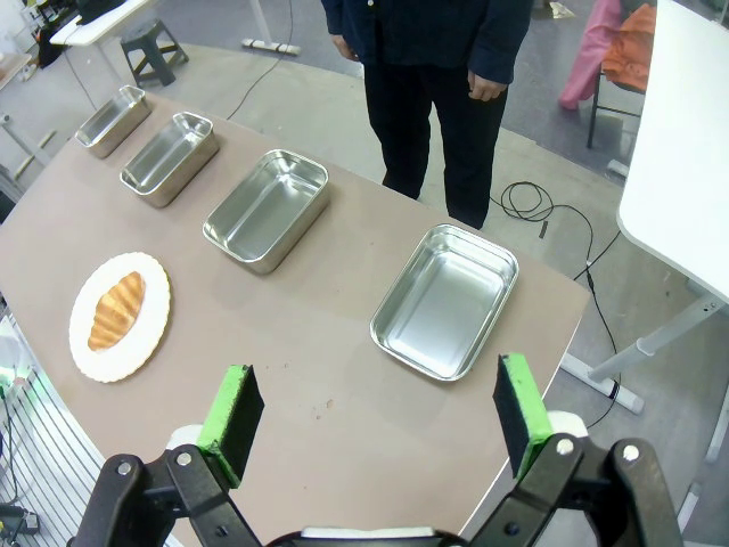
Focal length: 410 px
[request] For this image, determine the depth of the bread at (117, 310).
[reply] About 0.55 metres.
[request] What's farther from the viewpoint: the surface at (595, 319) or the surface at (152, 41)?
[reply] The surface at (152, 41).
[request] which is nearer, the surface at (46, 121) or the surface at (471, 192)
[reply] The surface at (471, 192).
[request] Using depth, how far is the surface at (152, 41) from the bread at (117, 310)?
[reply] About 2.61 metres.
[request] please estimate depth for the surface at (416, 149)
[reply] About 1.33 metres.
